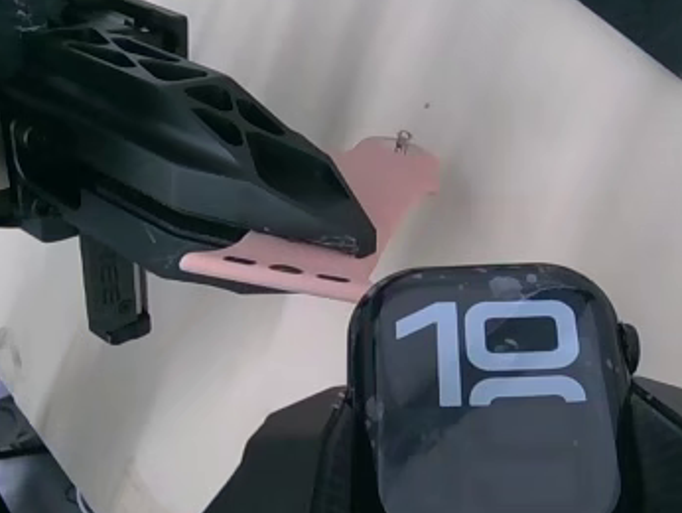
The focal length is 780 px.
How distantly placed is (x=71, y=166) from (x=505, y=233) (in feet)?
0.366

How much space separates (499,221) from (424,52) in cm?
6.5

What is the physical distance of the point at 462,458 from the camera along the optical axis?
86 mm

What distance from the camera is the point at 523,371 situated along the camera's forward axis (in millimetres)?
90

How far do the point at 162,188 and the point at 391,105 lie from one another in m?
0.134

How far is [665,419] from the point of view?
79mm

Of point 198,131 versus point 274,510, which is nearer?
point 274,510

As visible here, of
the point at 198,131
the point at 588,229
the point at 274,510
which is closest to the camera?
the point at 274,510

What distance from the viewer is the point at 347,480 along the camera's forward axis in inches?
3.38

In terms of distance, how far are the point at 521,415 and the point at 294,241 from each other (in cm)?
5.6

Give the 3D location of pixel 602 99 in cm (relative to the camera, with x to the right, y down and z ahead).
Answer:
(6.6, -3.9, 19.5)

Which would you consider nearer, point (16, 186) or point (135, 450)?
point (16, 186)

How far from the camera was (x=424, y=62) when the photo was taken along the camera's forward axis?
0.243 meters

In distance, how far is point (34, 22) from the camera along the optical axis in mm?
145

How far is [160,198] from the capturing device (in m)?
0.130

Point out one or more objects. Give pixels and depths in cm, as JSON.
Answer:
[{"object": "watch", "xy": [495, 413], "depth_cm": 8.8}]

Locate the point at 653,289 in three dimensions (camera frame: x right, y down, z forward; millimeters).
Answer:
(72, 7, 173)

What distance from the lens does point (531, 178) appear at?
20.5 cm
